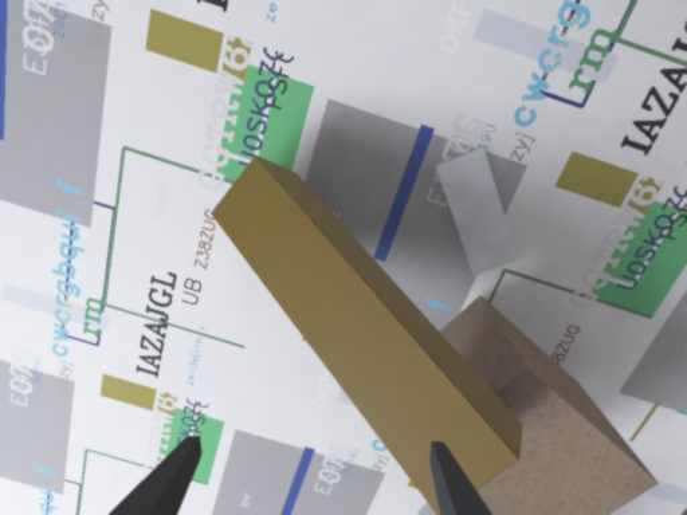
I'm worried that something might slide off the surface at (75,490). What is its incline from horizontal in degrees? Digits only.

0

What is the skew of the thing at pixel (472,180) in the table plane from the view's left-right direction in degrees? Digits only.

67

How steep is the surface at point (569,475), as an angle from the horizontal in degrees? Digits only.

0

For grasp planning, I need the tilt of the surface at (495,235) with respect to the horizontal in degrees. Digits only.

0

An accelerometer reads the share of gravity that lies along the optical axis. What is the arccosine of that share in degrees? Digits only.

19

